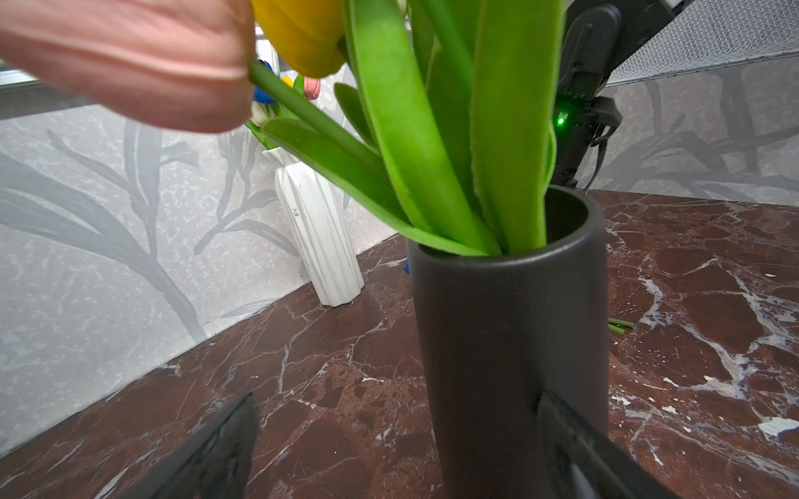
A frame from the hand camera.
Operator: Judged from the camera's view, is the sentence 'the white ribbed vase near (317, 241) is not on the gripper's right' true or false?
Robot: True
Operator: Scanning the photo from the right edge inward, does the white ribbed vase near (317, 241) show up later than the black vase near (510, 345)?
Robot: Yes
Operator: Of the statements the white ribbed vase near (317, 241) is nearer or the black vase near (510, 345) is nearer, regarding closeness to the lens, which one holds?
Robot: The black vase is nearer
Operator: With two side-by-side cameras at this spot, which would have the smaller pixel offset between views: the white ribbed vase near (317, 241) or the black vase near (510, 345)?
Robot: The white ribbed vase
